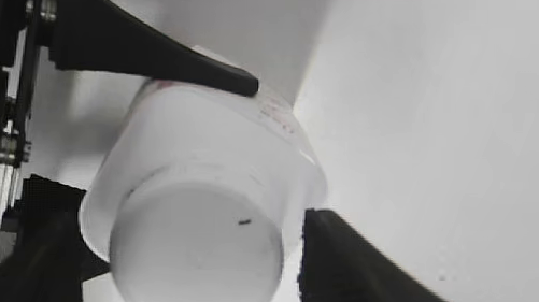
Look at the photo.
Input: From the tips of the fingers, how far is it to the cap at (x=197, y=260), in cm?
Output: 1.0 centimeters
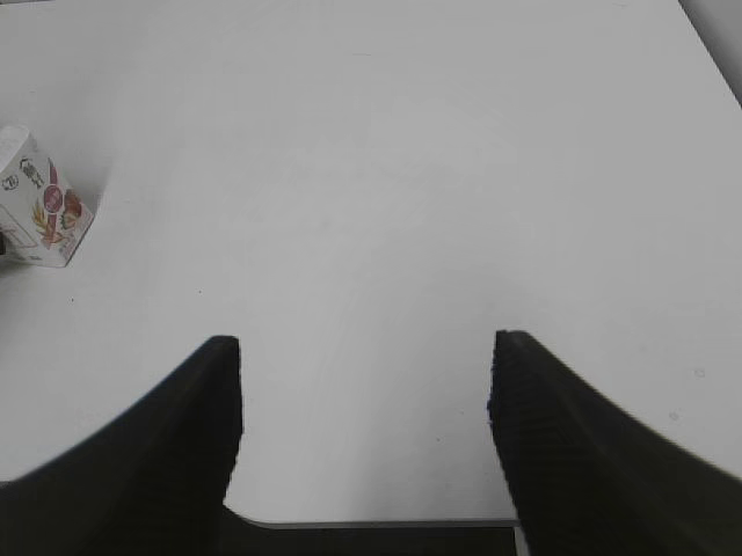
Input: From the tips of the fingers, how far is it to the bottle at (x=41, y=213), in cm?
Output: 35.3 centimeters
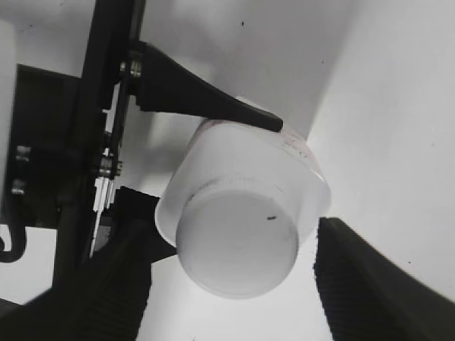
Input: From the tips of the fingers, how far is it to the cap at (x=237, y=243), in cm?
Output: 1.0 centimeters
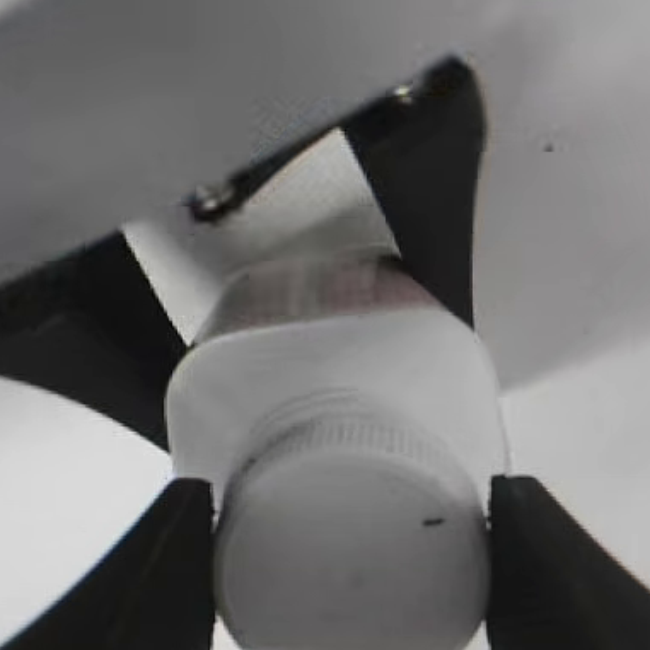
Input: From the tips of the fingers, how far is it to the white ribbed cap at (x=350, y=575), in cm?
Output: 1.3 centimeters
